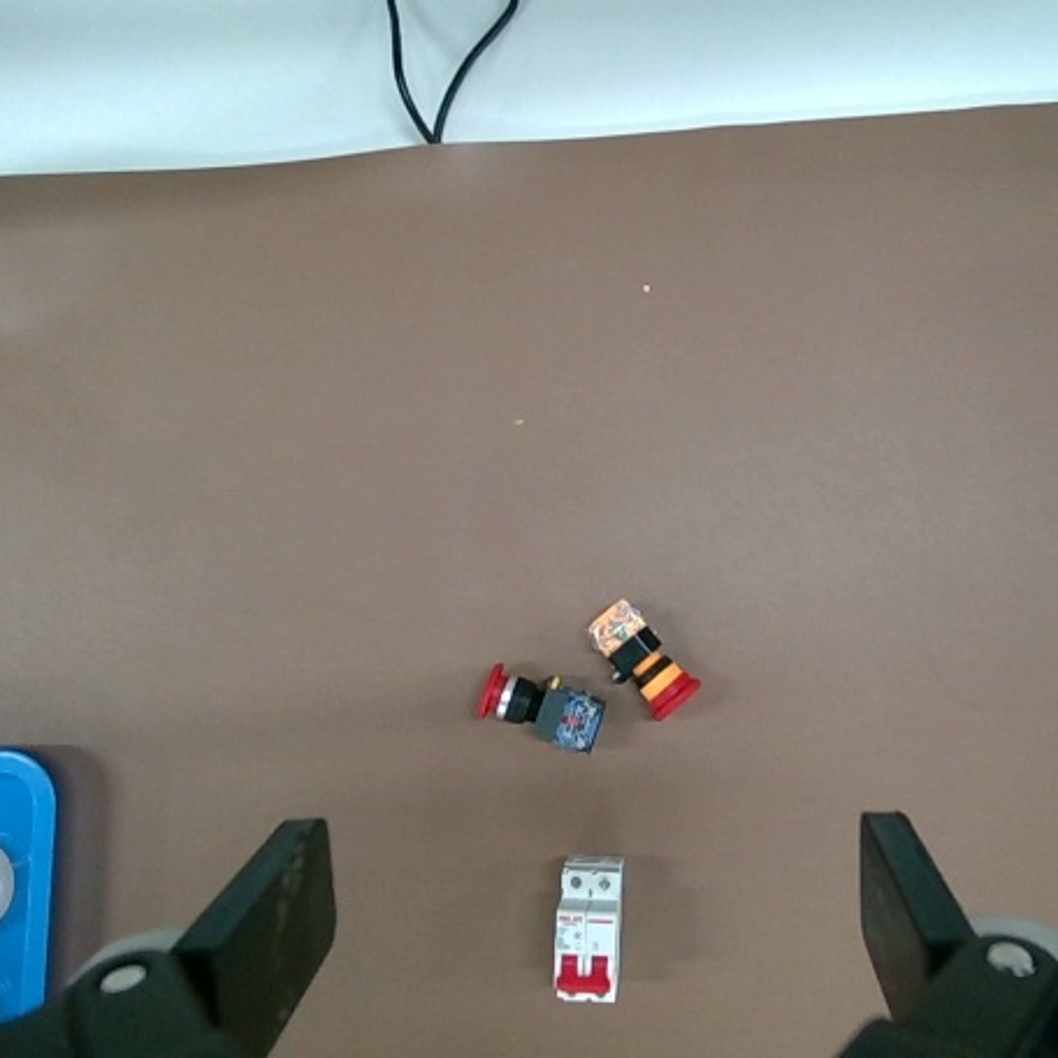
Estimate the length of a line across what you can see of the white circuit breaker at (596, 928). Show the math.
True size ≈ 3.5 cm
Edge pixels: (558, 927), (618, 930)
Apparent size = √((618 - 558)² + (930 - 927)²) = 60 px
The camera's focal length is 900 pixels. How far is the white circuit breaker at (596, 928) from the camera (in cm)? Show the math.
Depth = focal length · true size / apparent size = 900 · 3.5 / 60 = 52.5 cm
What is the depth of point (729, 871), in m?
0.584
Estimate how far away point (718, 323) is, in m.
0.622
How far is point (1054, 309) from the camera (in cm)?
61.8
